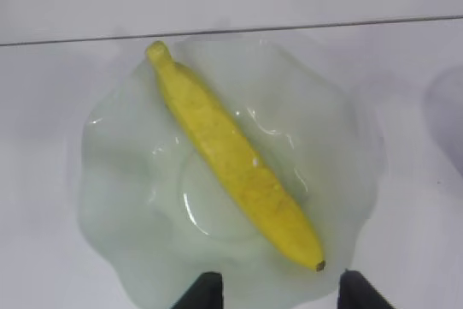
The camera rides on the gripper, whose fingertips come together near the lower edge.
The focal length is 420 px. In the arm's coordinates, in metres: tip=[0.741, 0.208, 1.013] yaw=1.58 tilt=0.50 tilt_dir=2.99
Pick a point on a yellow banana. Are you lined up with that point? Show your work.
Yellow banana: at (253, 186)
Where the gripper would land: (253, 262)
Offset right in the picture ≈ -0.002 m
Offset up in the picture ≈ 0.059 m
Picture right, in the arm's axes = (cos(yaw), sin(yaw)) = (cos(1.58), sin(1.58)) = (-0.009, 1.000)
Picture up, in the arm's axes = (-sin(yaw), cos(yaw)) = (-1.000, -0.009)
Move = offset right × picture right + offset up × picture up = -0.002 × (-0.009, 1.000) + 0.059 × (-1.000, -0.009) = (-0.059, -0.003) m
Target = tip + move = (0.741, 0.208) + (-0.059, -0.003) = (0.682, 0.205) m
Length of the move = √((-0.059)² + (-0.003)²) = 0.059 m
Lined up (within 0.02 m)? 0.059 ≥ 0.02, so no
